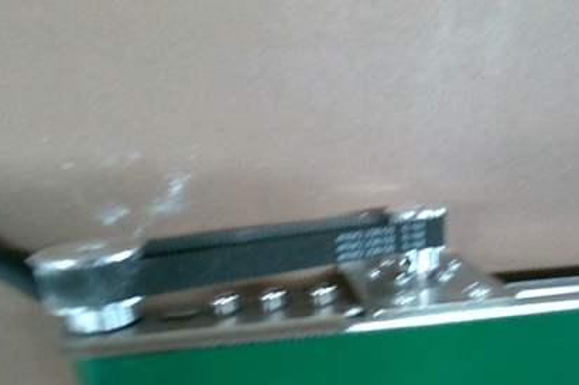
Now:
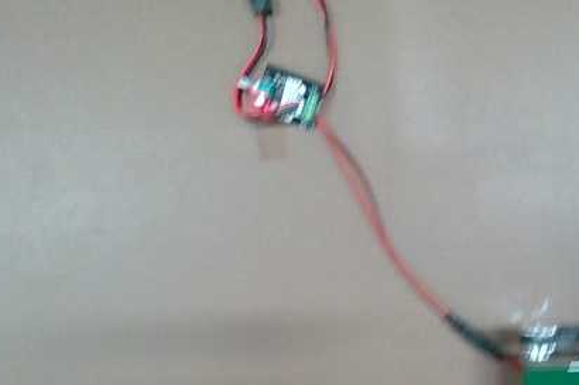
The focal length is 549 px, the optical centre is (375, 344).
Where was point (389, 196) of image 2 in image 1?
out of view
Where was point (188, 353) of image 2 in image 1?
out of view
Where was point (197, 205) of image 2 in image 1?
out of view
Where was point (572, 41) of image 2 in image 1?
out of view
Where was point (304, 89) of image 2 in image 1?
out of view
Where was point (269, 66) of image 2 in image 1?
out of view
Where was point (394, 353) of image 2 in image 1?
out of view
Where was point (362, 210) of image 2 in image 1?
out of view
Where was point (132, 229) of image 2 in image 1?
out of view
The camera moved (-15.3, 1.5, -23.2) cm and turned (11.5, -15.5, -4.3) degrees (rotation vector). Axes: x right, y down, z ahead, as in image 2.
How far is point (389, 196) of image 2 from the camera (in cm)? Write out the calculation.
Match in image 1: out of view, so can't triangulate
Depth by eye: about 44.5 cm
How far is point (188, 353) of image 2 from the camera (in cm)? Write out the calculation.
Match in image 1: out of view, so can't triangulate
Depth by eye: about 48.2 cm
